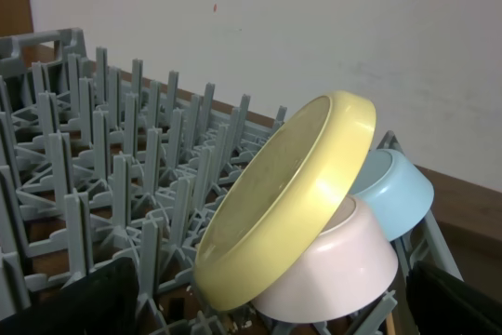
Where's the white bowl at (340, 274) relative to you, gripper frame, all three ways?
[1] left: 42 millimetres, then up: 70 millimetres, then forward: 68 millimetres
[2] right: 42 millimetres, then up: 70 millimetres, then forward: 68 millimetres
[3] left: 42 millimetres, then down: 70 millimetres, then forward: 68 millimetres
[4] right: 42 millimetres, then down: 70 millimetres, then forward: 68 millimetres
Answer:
4
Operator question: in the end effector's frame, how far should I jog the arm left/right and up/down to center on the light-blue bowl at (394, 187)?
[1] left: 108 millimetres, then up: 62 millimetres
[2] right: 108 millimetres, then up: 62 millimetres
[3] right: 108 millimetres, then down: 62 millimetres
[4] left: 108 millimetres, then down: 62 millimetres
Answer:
3
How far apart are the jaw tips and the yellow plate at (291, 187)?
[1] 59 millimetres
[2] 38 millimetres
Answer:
1
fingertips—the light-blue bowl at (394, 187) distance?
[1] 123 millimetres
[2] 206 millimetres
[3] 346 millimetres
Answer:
2
